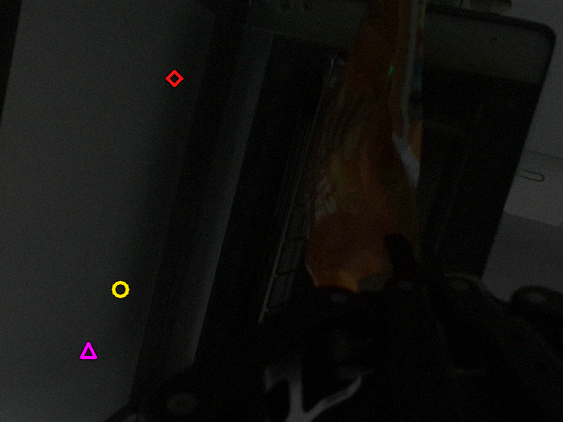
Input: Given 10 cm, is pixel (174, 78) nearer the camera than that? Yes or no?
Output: No.
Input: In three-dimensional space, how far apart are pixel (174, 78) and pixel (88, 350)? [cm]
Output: About 14.7 cm.
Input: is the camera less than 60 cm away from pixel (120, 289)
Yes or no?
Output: Yes.
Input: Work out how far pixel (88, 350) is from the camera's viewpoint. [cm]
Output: About 25.0 cm.
